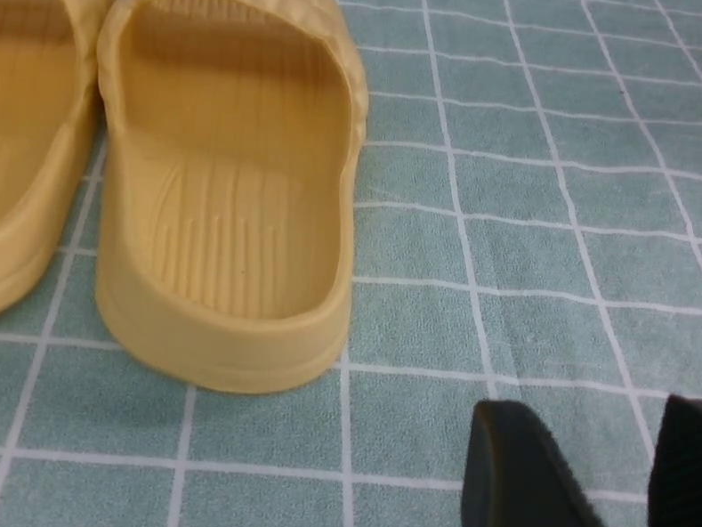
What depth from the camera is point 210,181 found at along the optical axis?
0.287m

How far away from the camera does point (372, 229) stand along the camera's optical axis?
0.308 meters

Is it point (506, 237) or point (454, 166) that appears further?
point (454, 166)

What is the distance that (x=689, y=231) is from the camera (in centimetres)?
34.0

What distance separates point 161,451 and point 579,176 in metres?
0.218

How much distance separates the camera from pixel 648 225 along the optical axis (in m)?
0.339

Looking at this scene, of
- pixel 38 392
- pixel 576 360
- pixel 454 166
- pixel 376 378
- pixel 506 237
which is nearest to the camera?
pixel 38 392

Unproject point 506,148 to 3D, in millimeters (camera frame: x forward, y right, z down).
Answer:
(360, 68, -51)

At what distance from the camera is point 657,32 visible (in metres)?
0.463

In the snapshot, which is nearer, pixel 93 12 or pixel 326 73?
pixel 93 12

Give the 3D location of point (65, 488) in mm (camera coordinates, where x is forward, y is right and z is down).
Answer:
(213, -78, 61)

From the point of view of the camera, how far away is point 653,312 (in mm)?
303

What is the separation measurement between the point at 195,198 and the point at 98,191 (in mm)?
42

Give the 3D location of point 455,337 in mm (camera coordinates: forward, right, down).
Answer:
(277, 36, 25)

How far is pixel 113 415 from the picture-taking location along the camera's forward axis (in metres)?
0.232

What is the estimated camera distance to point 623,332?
0.962ft

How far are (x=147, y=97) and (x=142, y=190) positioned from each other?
0.183 feet

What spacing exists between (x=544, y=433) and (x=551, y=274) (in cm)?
21.2

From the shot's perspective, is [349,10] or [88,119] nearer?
[88,119]

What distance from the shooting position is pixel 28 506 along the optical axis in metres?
0.208

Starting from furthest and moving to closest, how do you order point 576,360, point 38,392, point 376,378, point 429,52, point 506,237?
1. point 429,52
2. point 506,237
3. point 576,360
4. point 376,378
5. point 38,392

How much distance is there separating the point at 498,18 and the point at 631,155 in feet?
0.393

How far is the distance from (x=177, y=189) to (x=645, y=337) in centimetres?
17.3
